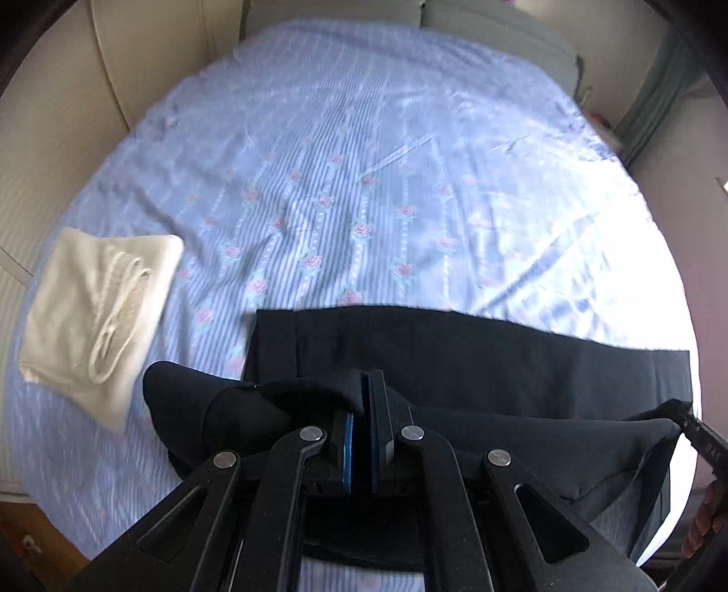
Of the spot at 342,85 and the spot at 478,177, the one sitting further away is the spot at 342,85.
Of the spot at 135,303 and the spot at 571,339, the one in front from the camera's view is the spot at 135,303.
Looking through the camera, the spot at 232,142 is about 13.9 in away.
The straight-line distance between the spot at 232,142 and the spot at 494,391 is 19.4 in.
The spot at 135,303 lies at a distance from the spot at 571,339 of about 19.0 in.
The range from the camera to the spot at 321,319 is 9.8 in.
